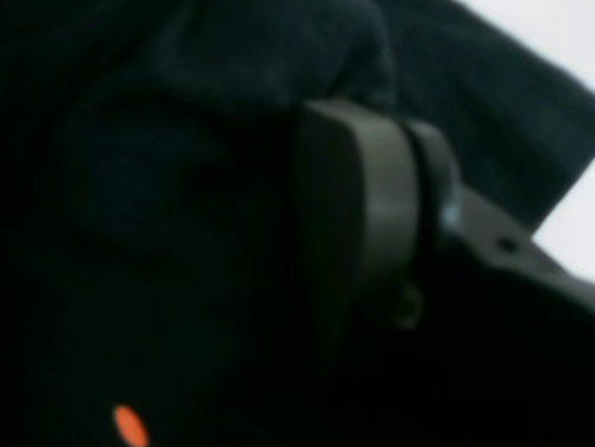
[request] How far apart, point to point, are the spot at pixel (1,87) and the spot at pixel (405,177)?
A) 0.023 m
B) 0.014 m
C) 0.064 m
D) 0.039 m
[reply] C)
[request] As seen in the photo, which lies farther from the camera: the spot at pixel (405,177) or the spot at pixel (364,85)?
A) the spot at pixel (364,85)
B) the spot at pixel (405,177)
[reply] A)
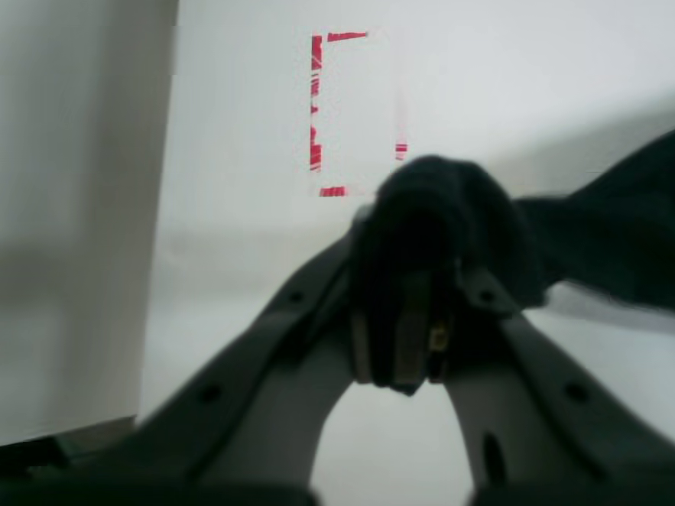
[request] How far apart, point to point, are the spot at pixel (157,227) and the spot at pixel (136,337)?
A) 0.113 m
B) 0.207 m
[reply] A)
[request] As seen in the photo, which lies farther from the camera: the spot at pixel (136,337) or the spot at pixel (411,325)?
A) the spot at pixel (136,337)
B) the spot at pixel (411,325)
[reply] A)
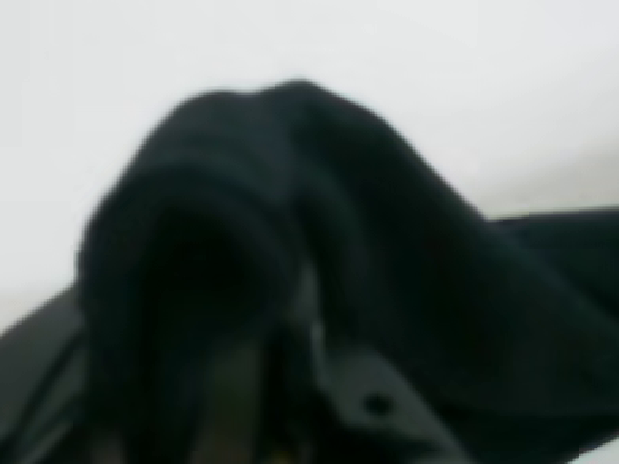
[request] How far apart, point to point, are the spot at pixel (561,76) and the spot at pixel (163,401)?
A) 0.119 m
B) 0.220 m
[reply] A)
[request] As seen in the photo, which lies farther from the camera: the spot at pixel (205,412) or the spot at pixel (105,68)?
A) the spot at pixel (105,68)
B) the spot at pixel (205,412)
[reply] A)
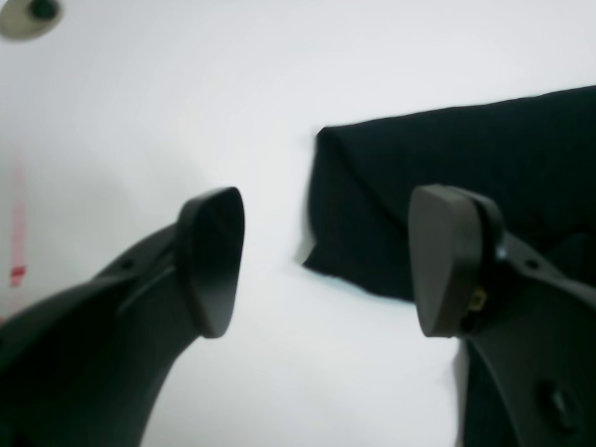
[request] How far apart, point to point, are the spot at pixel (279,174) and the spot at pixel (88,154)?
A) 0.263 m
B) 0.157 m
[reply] B)
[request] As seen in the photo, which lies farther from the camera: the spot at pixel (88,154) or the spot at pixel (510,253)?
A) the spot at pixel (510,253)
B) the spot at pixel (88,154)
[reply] B)
